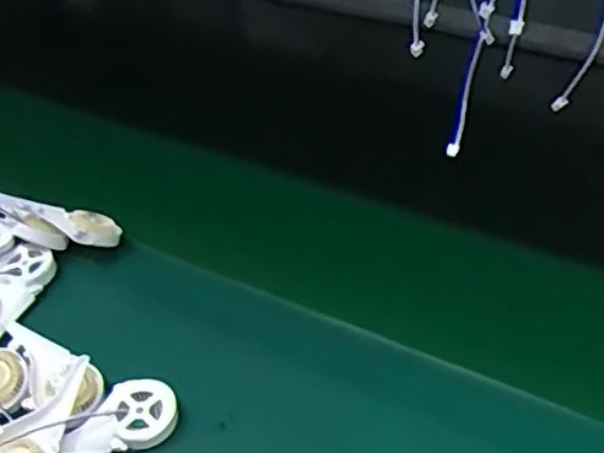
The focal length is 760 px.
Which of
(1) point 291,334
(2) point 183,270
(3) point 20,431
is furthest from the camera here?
(2) point 183,270

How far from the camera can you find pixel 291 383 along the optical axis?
0.494 m

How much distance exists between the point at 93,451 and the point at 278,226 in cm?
66.3

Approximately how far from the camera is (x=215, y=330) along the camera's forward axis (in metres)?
0.527

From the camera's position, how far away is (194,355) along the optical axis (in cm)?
51.5

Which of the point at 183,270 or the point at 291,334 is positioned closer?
the point at 291,334

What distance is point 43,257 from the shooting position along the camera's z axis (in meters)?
0.567

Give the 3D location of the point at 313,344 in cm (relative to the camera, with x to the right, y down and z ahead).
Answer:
(0.8, 7.9, 51.1)

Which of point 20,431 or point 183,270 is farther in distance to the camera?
point 183,270

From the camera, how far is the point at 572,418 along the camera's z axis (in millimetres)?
468

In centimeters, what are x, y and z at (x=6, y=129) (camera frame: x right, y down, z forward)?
(-33.0, -10.8, 84.2)

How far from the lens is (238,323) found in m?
0.529

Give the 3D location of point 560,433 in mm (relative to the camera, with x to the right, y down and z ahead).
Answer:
(155, 124, 458)

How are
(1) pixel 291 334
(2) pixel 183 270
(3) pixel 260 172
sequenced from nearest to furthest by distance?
(1) pixel 291 334 → (2) pixel 183 270 → (3) pixel 260 172

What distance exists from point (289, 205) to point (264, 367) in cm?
58.6

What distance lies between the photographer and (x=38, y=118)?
2.739 ft

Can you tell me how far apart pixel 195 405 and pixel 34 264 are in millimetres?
175

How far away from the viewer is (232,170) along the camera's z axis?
38.27 inches

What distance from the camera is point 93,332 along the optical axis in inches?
20.81

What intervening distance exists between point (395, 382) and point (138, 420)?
0.542 feet

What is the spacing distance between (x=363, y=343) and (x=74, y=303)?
0.215 meters

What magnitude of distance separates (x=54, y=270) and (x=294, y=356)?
0.201 metres
